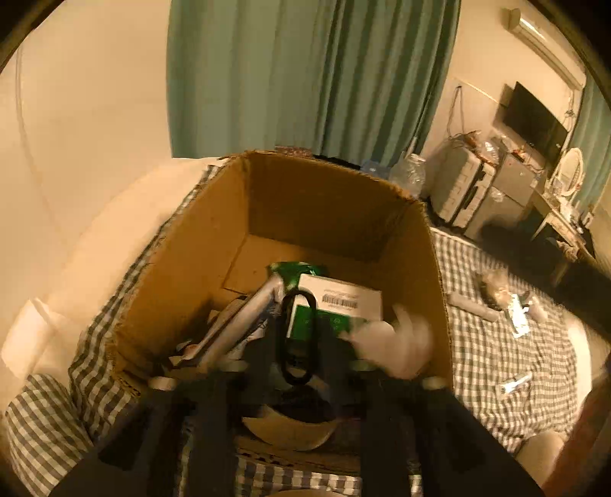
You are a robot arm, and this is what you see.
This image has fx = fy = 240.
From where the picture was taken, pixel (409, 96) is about 129.5 centimetres away.
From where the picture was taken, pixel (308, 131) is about 161.8 centimetres away.
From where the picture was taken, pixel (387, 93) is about 133.8 centimetres away.
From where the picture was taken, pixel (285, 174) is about 25.6 centimetres away.
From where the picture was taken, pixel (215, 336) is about 14.0 centimetres away.
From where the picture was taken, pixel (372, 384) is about 6.6 centimetres away.
